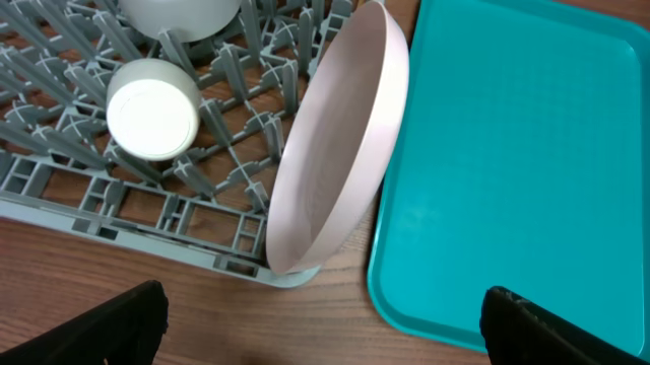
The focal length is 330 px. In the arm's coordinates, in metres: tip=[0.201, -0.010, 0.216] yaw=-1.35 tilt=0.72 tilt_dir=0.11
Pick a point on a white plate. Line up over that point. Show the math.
White plate: pixel (348, 118)
Spot straight below the gripper: (304, 284)
Gap right in the image ≈ 0.028 m
Gap up in the image ≈ 0.117 m
Image right, in the arm's axes = (cos(yaw), sin(yaw)) = (cos(-1.35), sin(-1.35)) = (0.219, -0.976)
Image up, in the arm's axes = (-sin(yaw), cos(yaw)) = (0.976, 0.219)
Move = gap right * image right + gap up * image up = 0.028 * (0.219, -0.976) + 0.117 * (0.976, 0.219) = (0.120, -0.002) m
New position = tip + move = (0.201, -0.010) + (0.120, -0.002) = (0.321, -0.012) m
Distance to move = sqrt(0.120^2 + (-0.002)^2) = 0.120 m
Lined up before moving (within 0.02 m)? 0.120 >= 0.02, so no
